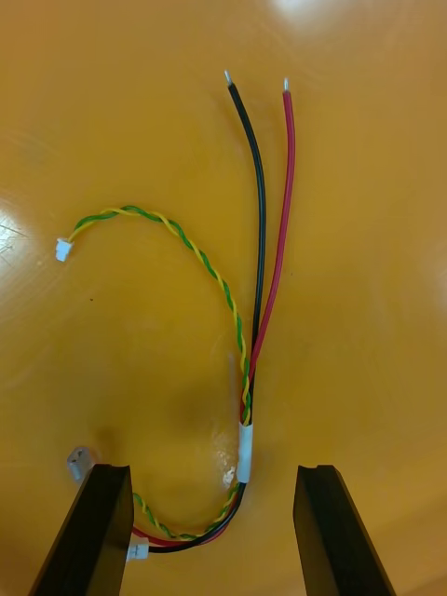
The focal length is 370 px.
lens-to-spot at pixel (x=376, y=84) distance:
0.095 meters
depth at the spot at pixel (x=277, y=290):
0.110 meters
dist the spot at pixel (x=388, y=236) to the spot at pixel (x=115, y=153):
0.081 meters
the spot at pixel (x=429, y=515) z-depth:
0.145 meters
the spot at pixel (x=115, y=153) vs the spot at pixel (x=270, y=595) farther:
the spot at pixel (x=270, y=595)
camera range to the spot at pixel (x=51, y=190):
0.101 meters
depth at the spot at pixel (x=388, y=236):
0.108 meters
